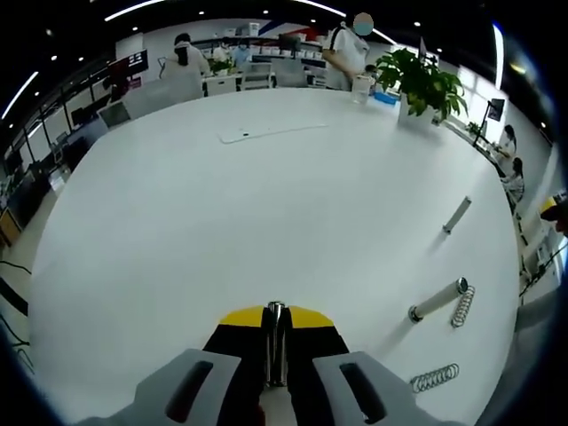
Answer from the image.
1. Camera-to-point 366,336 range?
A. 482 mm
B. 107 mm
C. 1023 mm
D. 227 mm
B. 107 mm
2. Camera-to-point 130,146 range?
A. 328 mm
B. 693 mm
A. 328 mm
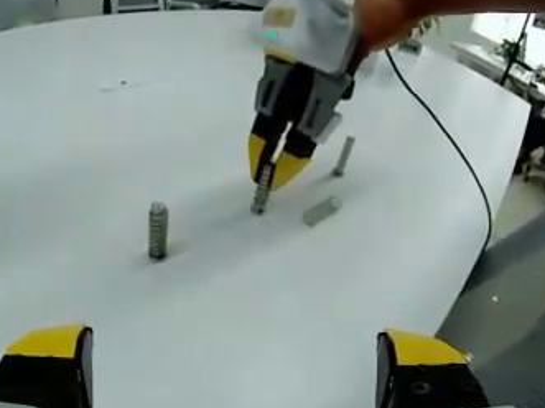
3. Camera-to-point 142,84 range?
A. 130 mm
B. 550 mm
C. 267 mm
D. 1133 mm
B. 550 mm
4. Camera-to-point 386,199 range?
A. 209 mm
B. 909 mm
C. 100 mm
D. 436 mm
D. 436 mm
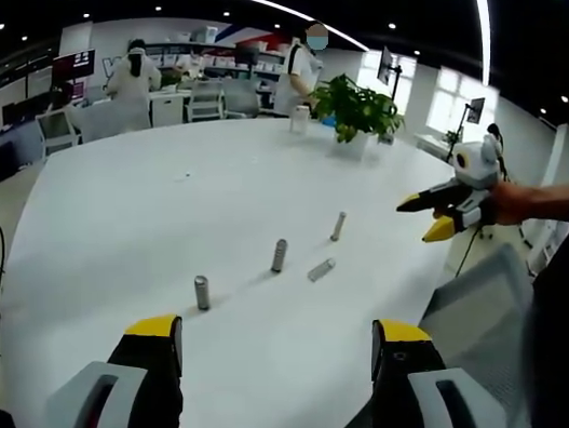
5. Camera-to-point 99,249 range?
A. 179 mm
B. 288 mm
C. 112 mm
B. 288 mm
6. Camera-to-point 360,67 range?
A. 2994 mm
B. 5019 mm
B. 5019 mm
